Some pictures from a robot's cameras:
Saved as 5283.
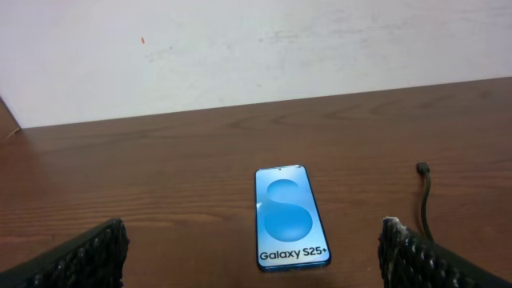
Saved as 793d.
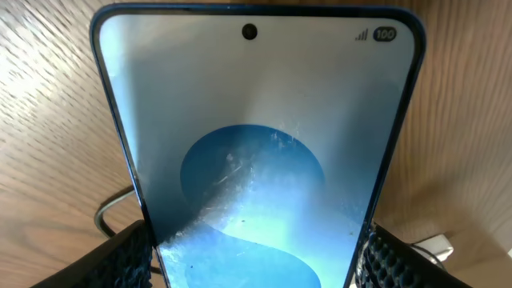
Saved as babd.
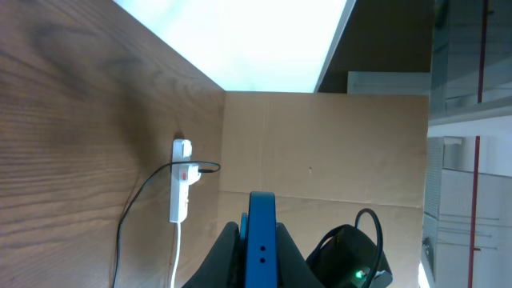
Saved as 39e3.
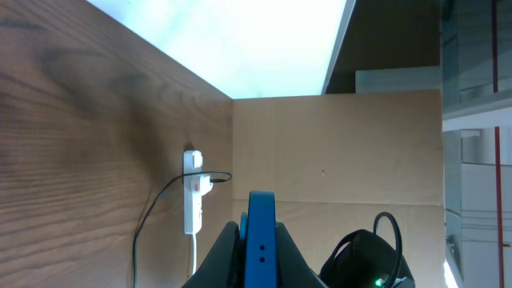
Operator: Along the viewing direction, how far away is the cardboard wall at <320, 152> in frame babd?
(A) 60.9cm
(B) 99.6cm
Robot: (B)
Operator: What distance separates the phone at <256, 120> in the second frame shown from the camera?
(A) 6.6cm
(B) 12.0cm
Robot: (A)
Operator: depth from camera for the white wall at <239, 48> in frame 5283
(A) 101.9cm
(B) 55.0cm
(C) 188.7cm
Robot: (B)
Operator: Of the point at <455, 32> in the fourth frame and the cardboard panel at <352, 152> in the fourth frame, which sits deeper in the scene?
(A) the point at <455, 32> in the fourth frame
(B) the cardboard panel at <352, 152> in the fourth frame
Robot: (A)
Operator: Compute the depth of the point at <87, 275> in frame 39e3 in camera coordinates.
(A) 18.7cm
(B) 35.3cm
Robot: (B)
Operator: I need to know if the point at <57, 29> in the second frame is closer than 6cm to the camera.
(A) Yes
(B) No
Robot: (B)
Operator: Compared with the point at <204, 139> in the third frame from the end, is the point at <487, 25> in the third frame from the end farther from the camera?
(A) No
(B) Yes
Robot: (B)
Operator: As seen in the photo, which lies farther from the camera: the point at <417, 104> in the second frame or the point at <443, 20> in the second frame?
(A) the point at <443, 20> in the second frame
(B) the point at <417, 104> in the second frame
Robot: (B)
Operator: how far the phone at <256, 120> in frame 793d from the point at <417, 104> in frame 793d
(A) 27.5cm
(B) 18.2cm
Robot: (B)
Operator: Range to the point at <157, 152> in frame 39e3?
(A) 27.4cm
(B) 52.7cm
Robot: (B)
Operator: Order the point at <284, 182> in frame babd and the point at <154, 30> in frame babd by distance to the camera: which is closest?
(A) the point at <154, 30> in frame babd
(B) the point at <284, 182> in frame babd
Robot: (A)
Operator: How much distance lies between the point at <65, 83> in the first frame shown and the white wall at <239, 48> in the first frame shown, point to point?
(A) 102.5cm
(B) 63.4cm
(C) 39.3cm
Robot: (C)
